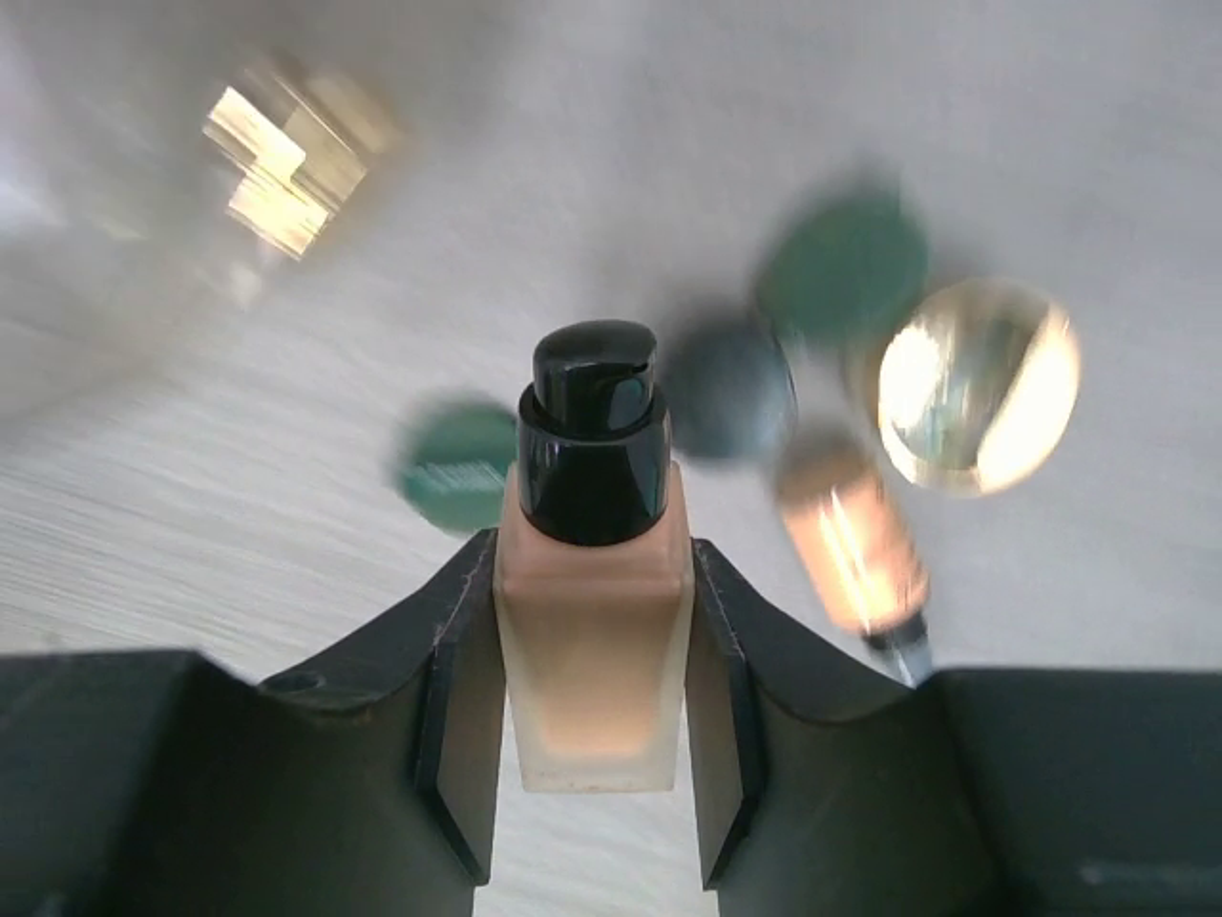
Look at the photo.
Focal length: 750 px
In this image, which is closer: the dark green round disc at pixel column 455, row 459 or the bottle at pixel column 596, row 581? Reply in plain English. Answer: The bottle is closer.
Let me check the distance from the dark green round disc at pixel column 455, row 459 to the bottle at pixel column 596, row 581. Round it. Reply in plain English. Answer: roughly 7 in
